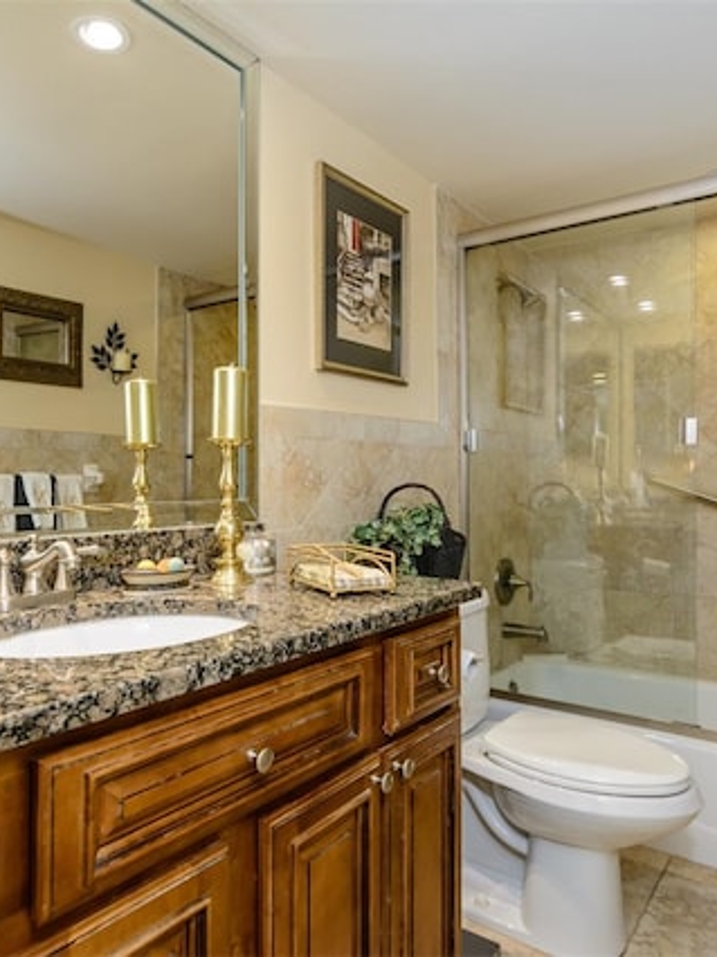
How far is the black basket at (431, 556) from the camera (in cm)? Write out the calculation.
Edge pixels: (393, 487), (459, 577)
Real size ~ 31.3 cm
Size in the image = sqrt((459 - 393)**2 + (577 - 487)**2) = 112 px
Focal length ~ 690 px
Depth = focal length * real size / size in the image = 690 * 31.3 / 112 = 192.8 cm
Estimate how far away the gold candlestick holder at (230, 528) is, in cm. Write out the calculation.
Edge pixels: (229, 442), (228, 595)
Real size ~ 32.5 cm
Size in the image = sqrt((229 - 228)**2 + (595 - 442)**2) = 153 px
Depth = focal length * real size / size in the image = 690 * 32.5 / 153 = 146.6 cm
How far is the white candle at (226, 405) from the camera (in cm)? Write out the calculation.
Edge pixels: (230, 364), (228, 445)
Real size ~ 18.2 cm
Size in the image = sqrt((230 - 228)**2 + (445 - 364)**2) = 81 px
Depth = focal length * real size / size in the image = 690 * 18.2 / 81 = 155.0 cm
